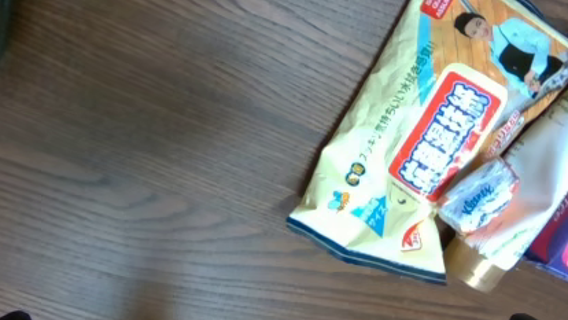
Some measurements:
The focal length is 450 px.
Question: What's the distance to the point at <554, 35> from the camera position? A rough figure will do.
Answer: About 14 in.

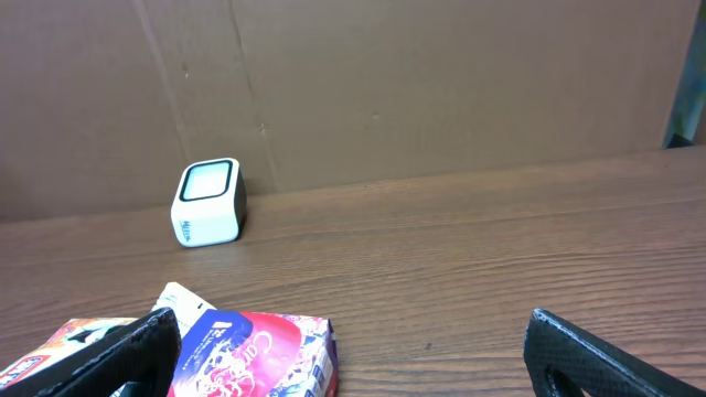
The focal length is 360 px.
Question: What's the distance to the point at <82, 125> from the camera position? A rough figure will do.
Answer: About 25 in.

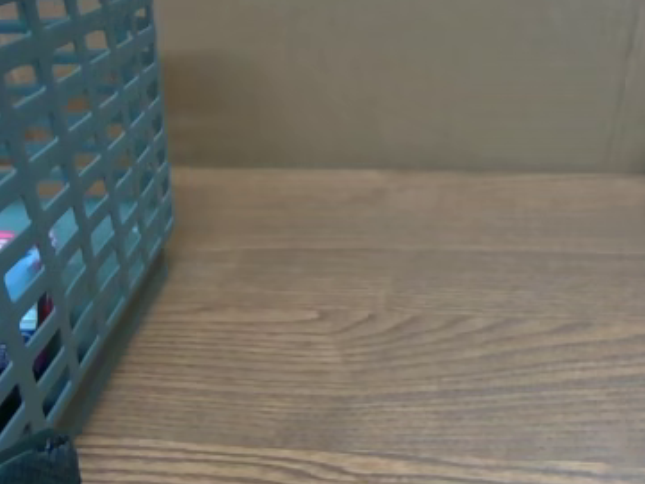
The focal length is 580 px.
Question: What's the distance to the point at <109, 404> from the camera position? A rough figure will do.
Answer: About 14 in.

